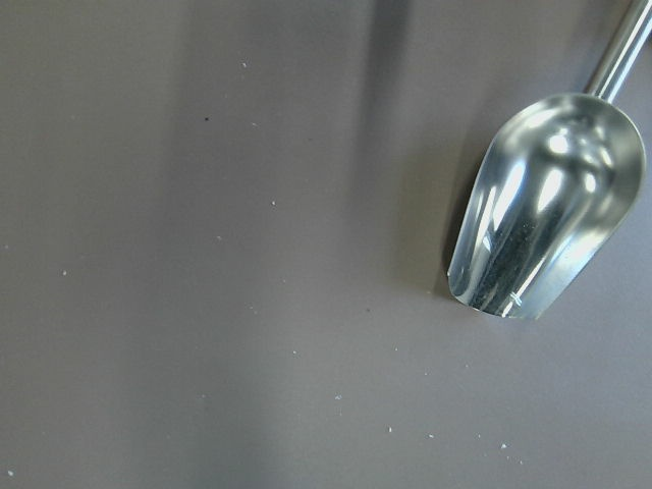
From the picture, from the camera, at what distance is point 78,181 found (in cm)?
31.2

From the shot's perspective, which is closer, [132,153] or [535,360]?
[132,153]

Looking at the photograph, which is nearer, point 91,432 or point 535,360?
point 91,432

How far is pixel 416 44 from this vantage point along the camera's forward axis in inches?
12.77

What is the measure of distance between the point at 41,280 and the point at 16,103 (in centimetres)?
11.8

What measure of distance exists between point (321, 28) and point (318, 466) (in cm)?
30.3

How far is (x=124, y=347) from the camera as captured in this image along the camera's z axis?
317 mm

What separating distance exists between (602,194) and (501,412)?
0.542 feet

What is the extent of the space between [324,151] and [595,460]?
300mm

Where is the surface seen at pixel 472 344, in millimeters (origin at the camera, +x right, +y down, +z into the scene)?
(104, 73, 334)

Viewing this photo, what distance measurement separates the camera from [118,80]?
312 mm

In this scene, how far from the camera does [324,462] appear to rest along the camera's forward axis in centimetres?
32.9

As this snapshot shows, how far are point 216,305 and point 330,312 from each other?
7.8 centimetres

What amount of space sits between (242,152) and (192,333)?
128 mm

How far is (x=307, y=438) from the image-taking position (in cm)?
32.8

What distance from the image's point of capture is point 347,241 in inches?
12.82

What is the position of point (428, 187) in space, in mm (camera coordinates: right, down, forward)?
(71, -38, 328)

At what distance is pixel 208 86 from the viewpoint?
1.037ft

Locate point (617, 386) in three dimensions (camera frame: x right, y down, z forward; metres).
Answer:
(0.214, 0.106, 0.343)

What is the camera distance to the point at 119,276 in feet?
1.034
